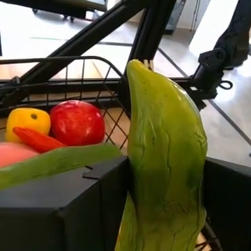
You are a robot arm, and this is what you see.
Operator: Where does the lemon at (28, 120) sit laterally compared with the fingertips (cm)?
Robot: left: 14.5 cm
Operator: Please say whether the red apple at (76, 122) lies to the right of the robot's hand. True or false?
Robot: false
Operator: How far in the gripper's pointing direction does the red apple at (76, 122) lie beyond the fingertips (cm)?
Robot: 17.5 cm
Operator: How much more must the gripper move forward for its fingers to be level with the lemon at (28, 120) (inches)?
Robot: 5.9 in
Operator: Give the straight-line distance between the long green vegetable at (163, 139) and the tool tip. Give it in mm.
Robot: 21 mm
